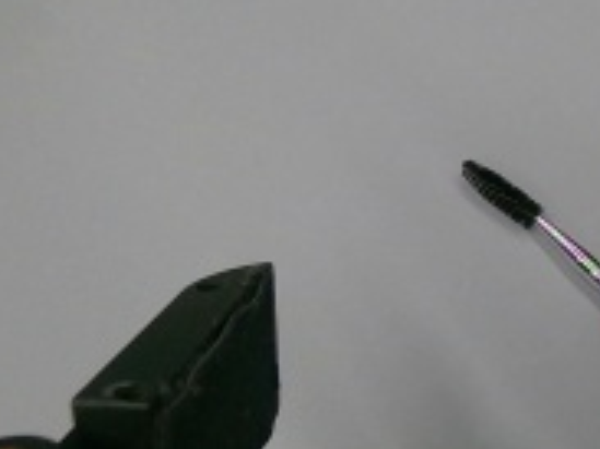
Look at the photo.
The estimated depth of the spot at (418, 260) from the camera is 19.1 cm.
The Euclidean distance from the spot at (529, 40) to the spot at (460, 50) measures 2.3 cm.
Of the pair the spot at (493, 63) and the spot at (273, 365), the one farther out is the spot at (493, 63).
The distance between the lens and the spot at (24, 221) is 23.0 cm.
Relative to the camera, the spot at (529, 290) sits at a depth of 17.8 cm.
